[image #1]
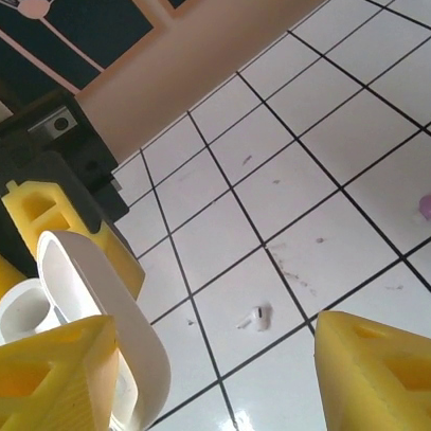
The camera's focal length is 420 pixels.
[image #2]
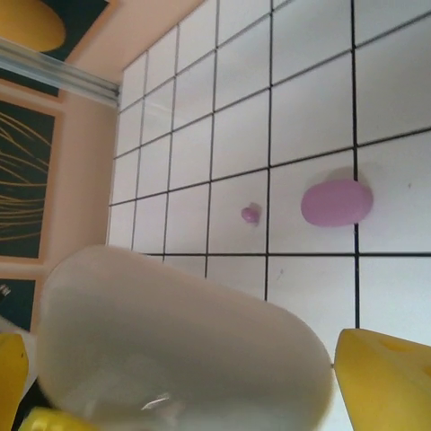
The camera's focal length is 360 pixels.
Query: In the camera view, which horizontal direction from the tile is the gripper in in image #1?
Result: Left
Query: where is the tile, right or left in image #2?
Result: Right
